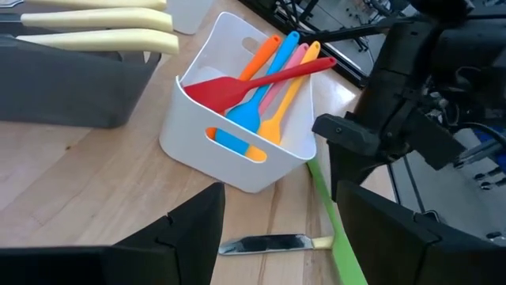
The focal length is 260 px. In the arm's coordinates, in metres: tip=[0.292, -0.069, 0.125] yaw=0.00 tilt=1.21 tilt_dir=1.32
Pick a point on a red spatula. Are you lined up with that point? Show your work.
Red spatula: pixel (236, 85)
Where the gripper would land, going straight down: (171, 276)
Error right in the picture ≈ 0.009 m
Error up in the picture ≈ 0.188 m
Picture right, in the arm's axes = (cos(yaw), sin(yaw)) = (cos(0.00), sin(0.00)) = (1.000, 0.000)
Picture up, in the arm's axes = (-sin(yaw), cos(yaw)) = (0.000, 1.000)
Move = error right * picture right + error up * picture up = 0.009 * (1.000, 0.000) + 0.188 * (0.000, 1.000) = (0.009, 0.188) m
Goal = tip + move = (0.292, -0.069) + (0.009, 0.188) = (0.301, 0.119) m
Distance to move = sqrt(0.009^2 + 0.188^2) = 0.188 m
Lined up (within 0.02 m)? 0.188 >= 0.02, so no
